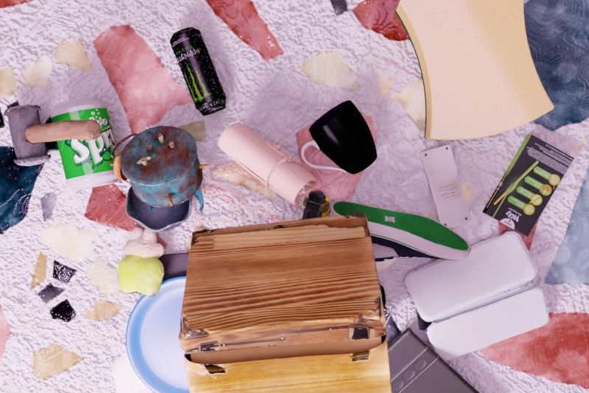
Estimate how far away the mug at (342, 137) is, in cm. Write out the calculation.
Edge pixels: (326, 112), (366, 168)
True size parallel to the image plane ≈ 11.1 cm
Apparent size = sqrt((366 - 326)^2 + (168 - 112)^2) = 69 px
Focal length ≈ 680 px
Depth = focal length * true size / apparent size = 680 * 11.1 / 69 = 109.4 cm
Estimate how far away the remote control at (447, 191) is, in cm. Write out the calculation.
Edge pixels: (435, 147), (455, 226)
True size parallel to the image plane ≈ 13.7 cm
Apparent size = sqrt((455 - 435)^2 + (226 - 147)^2) = 81 px
Depth = focal length * true size / apparent size = 680 * 13.7 / 81 = 115.0 cm
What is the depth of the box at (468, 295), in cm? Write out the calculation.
Edge pixels: (419, 318), (536, 271)
True size parallel to the image plane ≈ 20.8 cm
Apparent size = sqrt((536 - 419)^2 + (318 - 271)^2) = 126 px
Depth = focal length * true size / apparent size = 680 * 20.8 / 126 = 112.3 cm
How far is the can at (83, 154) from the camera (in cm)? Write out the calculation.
Edge pixels: (75, 100), (95, 186)
True size parallel to the image plane ≈ 14.4 cm
Apparent size = sqrt((95 - 75)^2 + (186 - 100)^2) = 88 px
Depth = focal length * true size / apparent size = 680 * 14.4 / 88 = 111.3 cm
